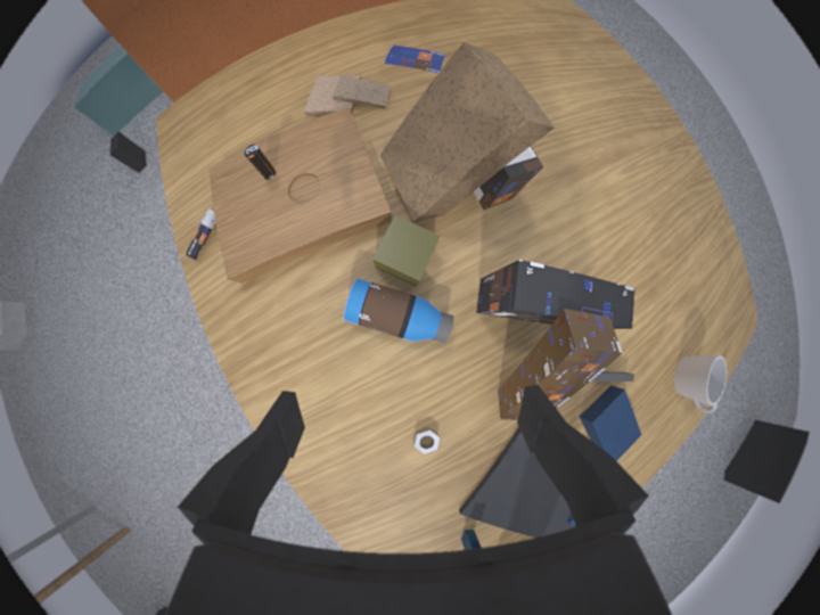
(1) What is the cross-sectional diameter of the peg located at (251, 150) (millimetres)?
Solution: 16
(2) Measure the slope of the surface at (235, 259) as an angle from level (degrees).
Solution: 0
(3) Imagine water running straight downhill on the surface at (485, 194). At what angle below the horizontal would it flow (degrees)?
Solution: 90
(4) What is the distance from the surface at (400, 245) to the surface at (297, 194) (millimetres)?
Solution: 133
